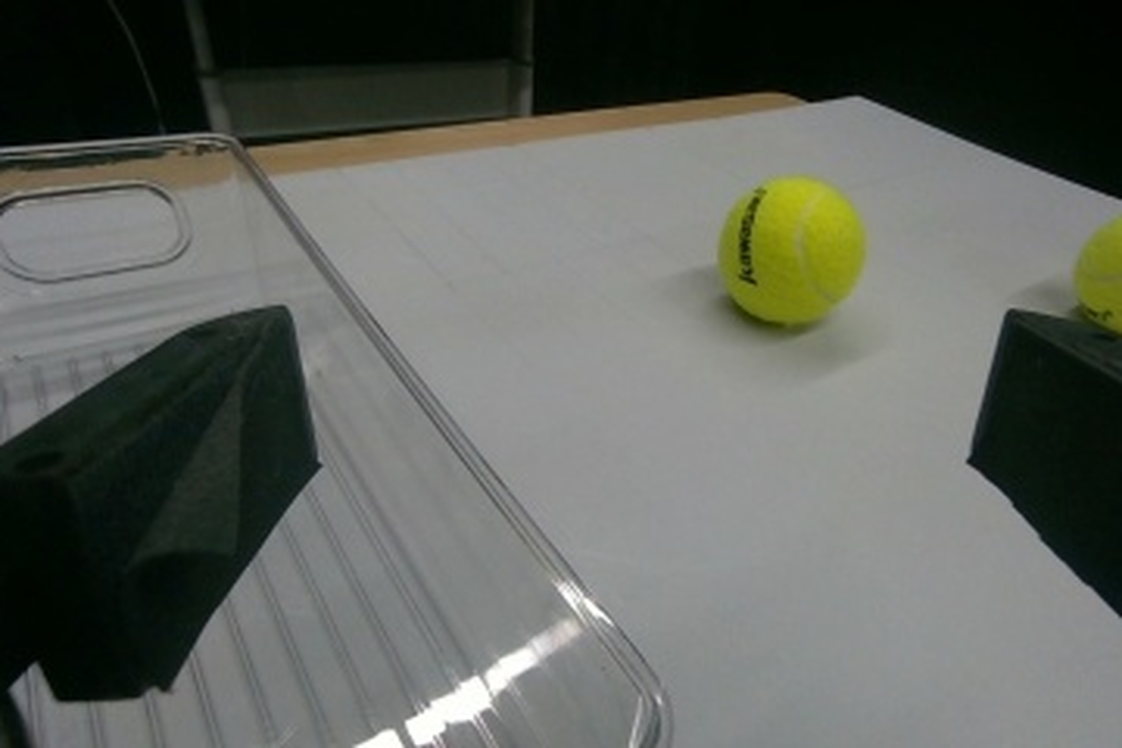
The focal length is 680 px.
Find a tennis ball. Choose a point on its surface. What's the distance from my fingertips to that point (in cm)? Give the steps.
Where the fingertips would meet: pixel (644, 345), depth ≈ 10.8 cm
Tennis ball: pixel (790, 238), depth ≈ 28.7 cm
Ahead = object depth - fingertip depth = 28.7 - 10.8 = 17.9 cm
Right of the fingertips ≈ 7.0 cm
Down from the fingertips ≈ -5.3 cm
Distance = √(ahead² + right² + down²) = √(17.9² + 7.0² + (-5.3)²) = 19.9 cm
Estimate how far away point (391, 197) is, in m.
0.386
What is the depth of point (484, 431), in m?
0.246
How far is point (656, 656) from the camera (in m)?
0.184
